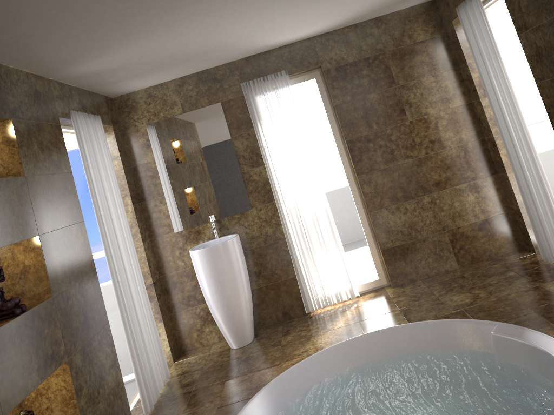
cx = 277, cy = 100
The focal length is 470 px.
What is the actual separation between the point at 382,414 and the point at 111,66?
2875 mm

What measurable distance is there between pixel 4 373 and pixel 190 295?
236 cm

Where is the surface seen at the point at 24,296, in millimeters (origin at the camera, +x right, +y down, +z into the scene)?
(-1455, 1134, 2690)

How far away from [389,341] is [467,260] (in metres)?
1.73

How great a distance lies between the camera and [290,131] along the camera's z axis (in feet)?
14.8

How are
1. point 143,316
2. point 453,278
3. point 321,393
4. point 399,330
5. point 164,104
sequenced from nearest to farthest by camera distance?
point 321,393 → point 399,330 → point 143,316 → point 453,278 → point 164,104

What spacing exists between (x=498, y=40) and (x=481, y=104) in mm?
597

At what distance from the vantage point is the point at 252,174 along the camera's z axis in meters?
4.50

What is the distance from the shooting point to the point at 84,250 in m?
3.20

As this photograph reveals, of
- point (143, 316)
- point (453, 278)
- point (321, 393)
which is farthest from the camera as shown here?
point (453, 278)

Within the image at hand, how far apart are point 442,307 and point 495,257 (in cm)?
106

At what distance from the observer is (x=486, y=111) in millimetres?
4278

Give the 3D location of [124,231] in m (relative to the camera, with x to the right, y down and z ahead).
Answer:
(-1.26, 1.08, 3.86)

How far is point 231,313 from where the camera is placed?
3.97 metres

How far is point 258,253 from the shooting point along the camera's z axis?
441cm

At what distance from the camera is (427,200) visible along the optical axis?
14.4 ft

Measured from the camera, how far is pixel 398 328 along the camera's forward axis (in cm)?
298

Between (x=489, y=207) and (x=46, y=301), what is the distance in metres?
3.72

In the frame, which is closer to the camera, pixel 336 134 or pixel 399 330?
pixel 399 330

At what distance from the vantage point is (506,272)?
3881 millimetres

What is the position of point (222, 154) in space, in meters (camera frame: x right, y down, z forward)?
(-0.53, 0.52, 4.52)

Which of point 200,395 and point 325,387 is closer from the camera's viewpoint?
point 325,387

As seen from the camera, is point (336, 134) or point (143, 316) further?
point (336, 134)
